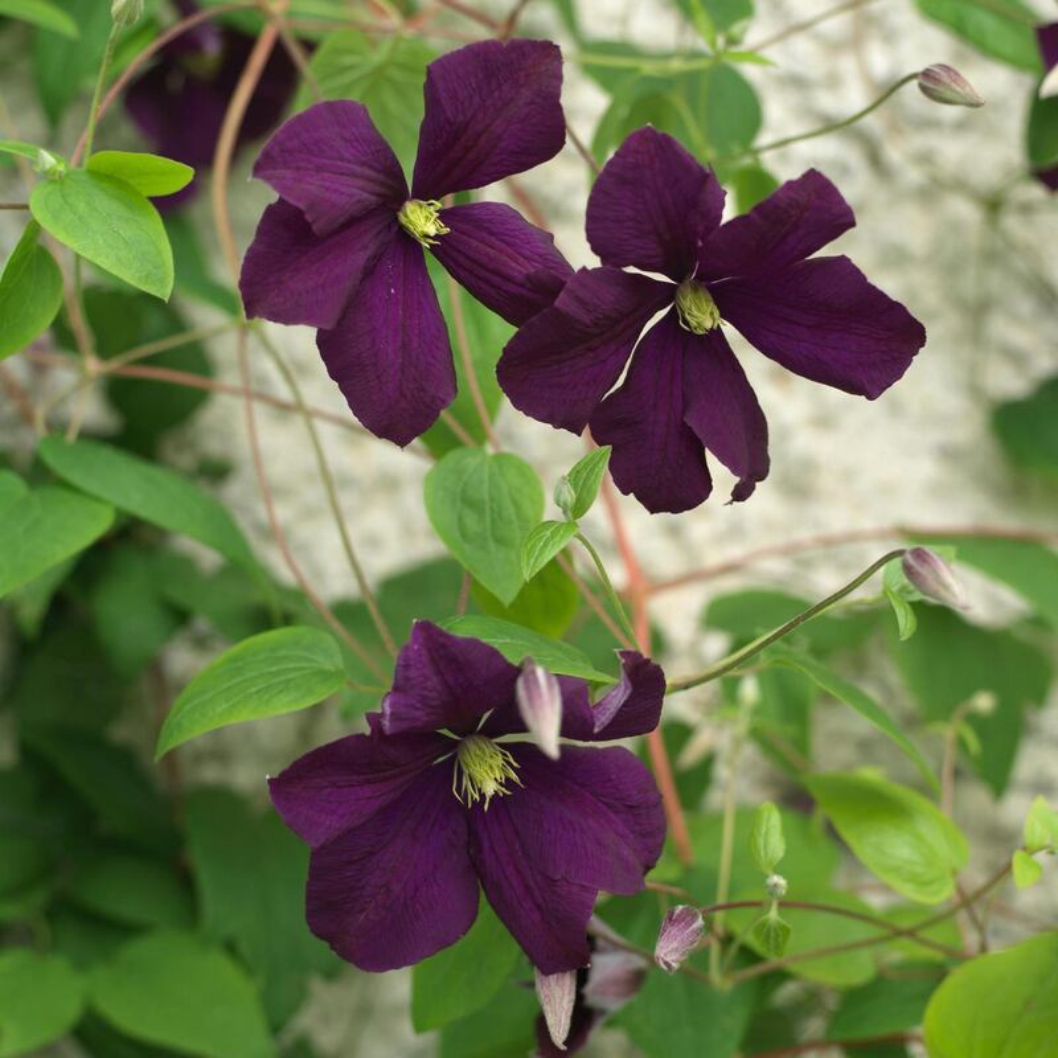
For a 40 millimetres opening, is the purple clematis flower located at (689, 331) narrow enough?
no

For a 20 millimetres opening, is the green leaf located at (254, 894) narrow enough?
no

For a 20 millimetres opening, is the unopened flower bud located at (540, 705) narrow enough?
yes

Give me the direct distance from the green stem located at (780, 630) to the unopened flower bud located at (540, 705).
70 millimetres

